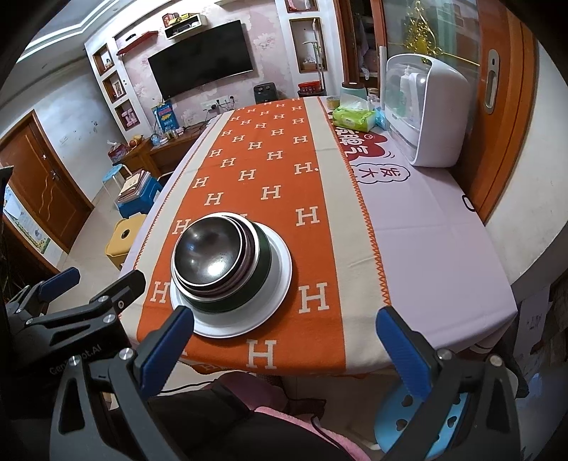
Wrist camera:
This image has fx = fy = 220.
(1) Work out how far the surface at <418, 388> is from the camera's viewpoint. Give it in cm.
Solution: 6.1 centimeters
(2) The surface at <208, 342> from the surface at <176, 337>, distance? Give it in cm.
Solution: 25.0 centimeters
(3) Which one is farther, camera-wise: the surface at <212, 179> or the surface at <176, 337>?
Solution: the surface at <212, 179>
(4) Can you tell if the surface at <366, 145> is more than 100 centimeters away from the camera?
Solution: no
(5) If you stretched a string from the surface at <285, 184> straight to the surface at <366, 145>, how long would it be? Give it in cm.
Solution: 28.7 centimeters
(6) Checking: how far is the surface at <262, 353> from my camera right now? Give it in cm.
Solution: 28.2 centimeters
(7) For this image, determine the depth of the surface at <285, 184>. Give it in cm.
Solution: 49.9 centimeters
